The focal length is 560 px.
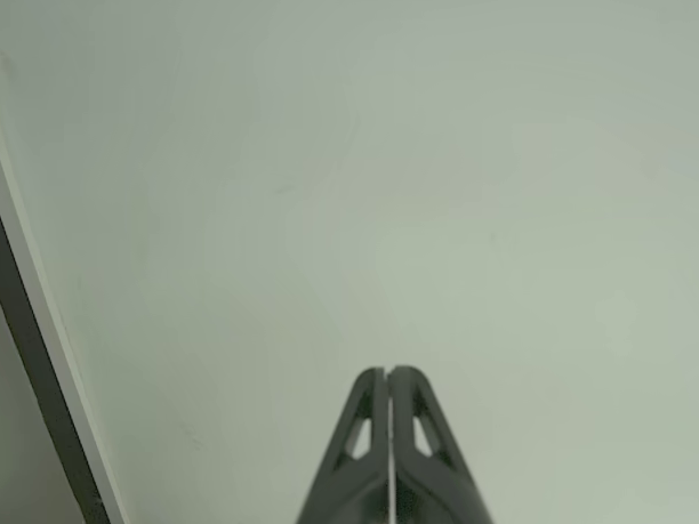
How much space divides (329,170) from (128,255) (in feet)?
0.879

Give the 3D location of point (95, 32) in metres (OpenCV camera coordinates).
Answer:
(-0.252, -0.227, 0.594)

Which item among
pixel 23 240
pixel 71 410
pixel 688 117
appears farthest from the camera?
pixel 71 410

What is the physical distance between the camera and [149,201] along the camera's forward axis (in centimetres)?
66.2

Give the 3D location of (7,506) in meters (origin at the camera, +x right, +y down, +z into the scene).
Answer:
(-0.456, 0.324, 0.715)

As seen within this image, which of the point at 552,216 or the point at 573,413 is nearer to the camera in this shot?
the point at 552,216

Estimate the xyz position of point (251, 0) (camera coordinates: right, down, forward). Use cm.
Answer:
(-9.2, -24.9, 57.3)

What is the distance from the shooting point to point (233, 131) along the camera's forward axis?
624mm

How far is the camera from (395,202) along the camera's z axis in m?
0.643

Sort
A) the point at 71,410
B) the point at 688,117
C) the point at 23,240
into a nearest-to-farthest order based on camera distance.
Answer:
the point at 688,117, the point at 23,240, the point at 71,410

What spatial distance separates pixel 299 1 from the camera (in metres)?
0.571

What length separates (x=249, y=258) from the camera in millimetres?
681

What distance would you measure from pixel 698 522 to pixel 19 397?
1.024 m

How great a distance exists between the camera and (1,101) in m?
0.628

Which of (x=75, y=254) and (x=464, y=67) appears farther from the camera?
(x=75, y=254)

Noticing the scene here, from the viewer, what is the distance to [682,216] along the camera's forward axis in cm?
61.8

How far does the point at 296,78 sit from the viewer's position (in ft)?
1.965

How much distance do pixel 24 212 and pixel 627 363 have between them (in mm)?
767

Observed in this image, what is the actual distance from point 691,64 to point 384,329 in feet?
1.427

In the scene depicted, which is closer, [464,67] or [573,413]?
[464,67]

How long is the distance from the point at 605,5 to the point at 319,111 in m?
0.296

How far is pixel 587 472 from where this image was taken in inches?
30.51

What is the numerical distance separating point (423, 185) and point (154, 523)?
2.300 feet
